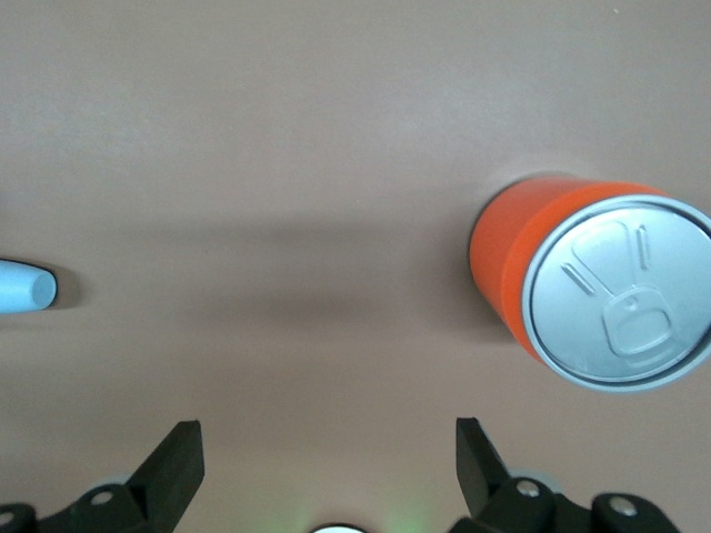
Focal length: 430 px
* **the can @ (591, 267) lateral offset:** 19.8 centimetres right
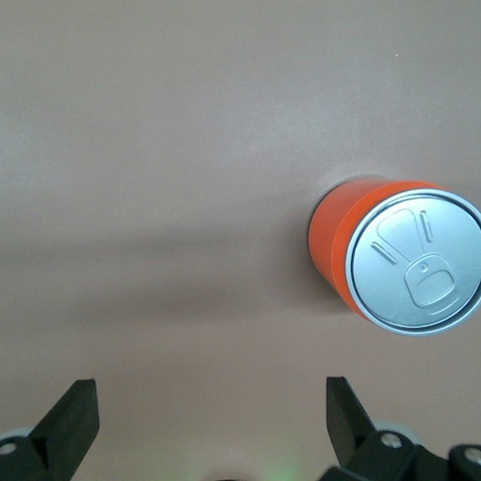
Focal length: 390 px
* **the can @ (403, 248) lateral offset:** 19.3 centimetres right
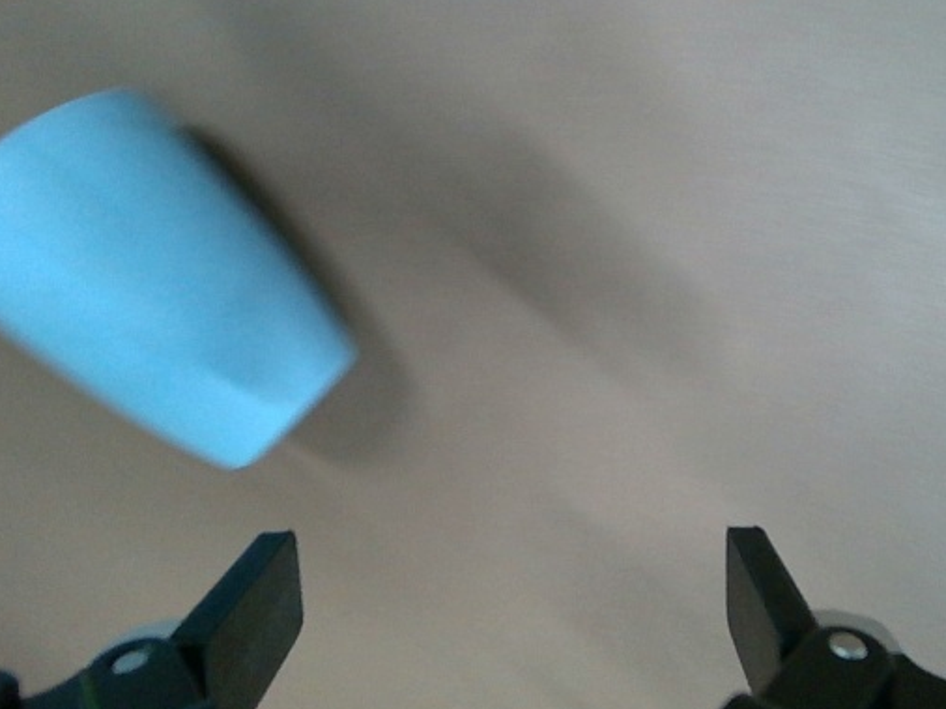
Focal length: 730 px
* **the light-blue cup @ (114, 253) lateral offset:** 10.7 centimetres left
